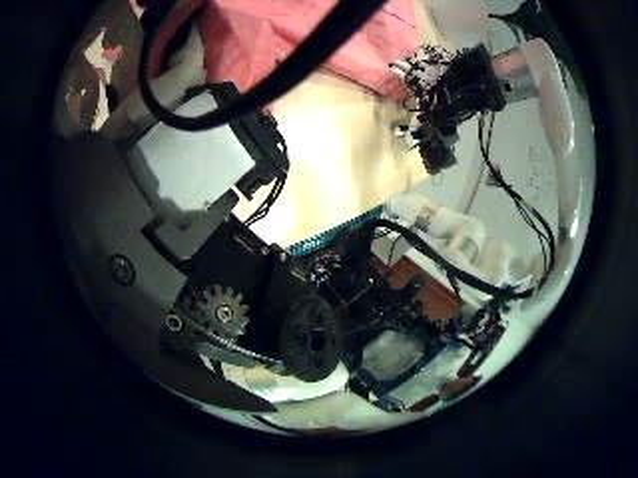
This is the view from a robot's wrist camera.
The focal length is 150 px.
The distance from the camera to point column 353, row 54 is 8.4 in.
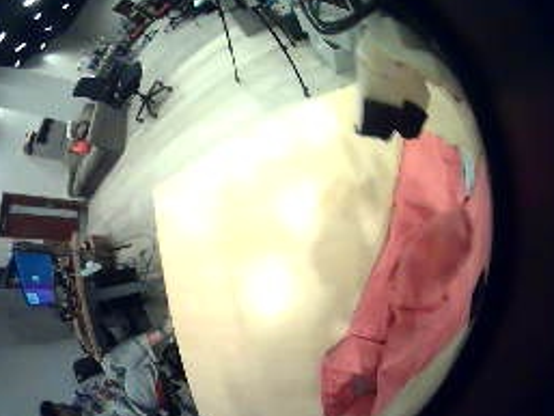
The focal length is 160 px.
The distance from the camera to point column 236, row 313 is 8.3 in.
